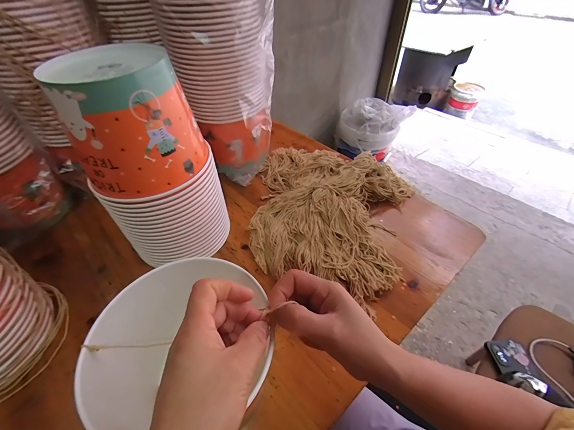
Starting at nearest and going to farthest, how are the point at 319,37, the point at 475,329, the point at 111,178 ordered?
the point at 111,178 < the point at 475,329 < the point at 319,37

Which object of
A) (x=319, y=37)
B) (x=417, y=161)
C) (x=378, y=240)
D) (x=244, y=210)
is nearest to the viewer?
(x=378, y=240)

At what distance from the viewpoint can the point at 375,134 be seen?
1.324 metres

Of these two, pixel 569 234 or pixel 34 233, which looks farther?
pixel 569 234

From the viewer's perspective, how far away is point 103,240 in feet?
1.621

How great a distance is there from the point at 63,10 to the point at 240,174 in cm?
36.1

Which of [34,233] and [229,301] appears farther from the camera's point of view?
[34,233]

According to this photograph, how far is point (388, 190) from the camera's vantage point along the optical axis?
1.714 ft

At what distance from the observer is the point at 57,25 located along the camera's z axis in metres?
0.380

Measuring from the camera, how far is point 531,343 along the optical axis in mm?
620

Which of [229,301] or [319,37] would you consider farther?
[319,37]

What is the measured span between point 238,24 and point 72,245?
0.471m

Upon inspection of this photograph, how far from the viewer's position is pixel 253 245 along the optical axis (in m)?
0.462

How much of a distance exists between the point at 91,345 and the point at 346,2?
57.88 inches

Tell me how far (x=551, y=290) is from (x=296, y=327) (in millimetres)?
1403

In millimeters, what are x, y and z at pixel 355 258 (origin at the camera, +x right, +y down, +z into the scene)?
(106, 67, 418)

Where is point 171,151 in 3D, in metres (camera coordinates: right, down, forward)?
(-0.139, -0.077, 0.326)

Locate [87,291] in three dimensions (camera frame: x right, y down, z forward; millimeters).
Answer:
(-312, 120, 426)

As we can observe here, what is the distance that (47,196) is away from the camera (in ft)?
1.609

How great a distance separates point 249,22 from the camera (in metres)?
0.428

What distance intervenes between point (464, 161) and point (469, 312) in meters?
1.277

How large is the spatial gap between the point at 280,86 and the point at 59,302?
117.0 centimetres

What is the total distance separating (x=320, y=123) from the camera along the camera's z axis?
1.486 m
